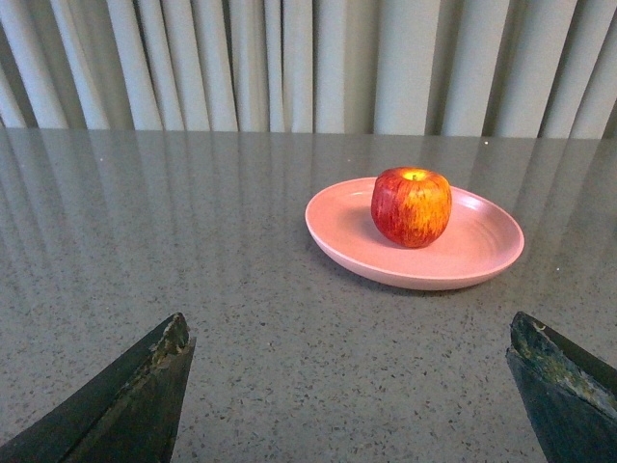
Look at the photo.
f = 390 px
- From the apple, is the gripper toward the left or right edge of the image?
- Left
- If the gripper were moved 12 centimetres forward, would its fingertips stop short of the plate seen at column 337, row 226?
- Yes
